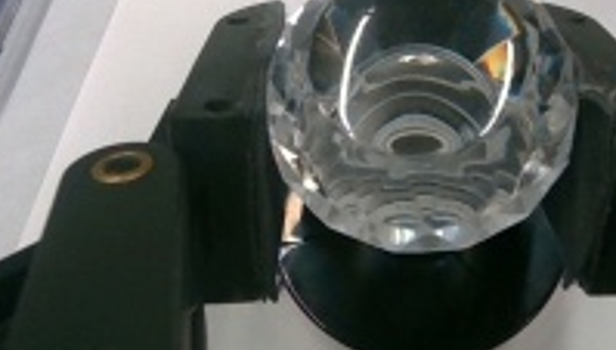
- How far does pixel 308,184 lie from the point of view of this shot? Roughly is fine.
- Roughly 0.09 m
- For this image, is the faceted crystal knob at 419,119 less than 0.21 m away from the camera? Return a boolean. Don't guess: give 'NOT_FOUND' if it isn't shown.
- True
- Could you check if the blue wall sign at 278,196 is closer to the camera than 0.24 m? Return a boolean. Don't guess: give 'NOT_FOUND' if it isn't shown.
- NOT_FOUND
